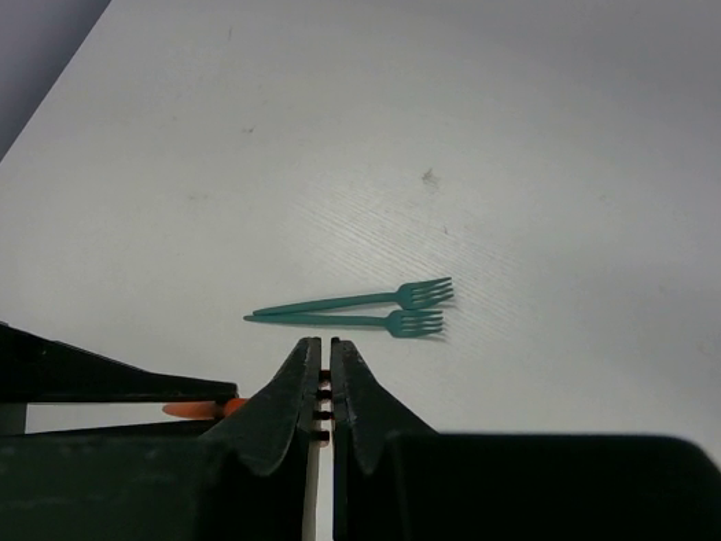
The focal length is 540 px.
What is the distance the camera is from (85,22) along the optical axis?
2.201 ft

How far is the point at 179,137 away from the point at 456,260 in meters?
0.321

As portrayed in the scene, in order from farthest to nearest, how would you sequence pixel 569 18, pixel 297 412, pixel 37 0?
pixel 37 0 → pixel 569 18 → pixel 297 412

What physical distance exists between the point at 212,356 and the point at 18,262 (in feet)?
0.883

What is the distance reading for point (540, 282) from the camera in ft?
1.433

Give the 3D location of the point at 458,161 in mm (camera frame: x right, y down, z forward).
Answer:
(85, -96, 484)

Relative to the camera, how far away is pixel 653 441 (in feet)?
0.116

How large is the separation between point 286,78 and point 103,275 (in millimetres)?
275

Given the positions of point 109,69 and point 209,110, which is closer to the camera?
point 209,110

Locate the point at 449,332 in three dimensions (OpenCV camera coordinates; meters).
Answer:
(0.071, 0.050, 0.441)

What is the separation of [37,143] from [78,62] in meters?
0.113

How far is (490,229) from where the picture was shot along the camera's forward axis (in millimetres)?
459

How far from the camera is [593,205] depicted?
446 millimetres

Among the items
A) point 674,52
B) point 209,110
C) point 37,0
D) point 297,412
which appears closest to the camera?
point 297,412

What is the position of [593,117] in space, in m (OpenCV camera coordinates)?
(0.196, -0.129, 0.468)

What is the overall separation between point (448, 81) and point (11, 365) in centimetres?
45.7

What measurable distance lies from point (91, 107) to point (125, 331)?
282mm

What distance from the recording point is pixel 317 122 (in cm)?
52.9

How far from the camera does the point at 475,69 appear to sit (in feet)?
1.663

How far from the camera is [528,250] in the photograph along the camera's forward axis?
44.7 cm

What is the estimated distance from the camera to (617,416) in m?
0.396

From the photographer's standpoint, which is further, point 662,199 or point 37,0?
point 37,0

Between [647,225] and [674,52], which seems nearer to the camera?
[647,225]
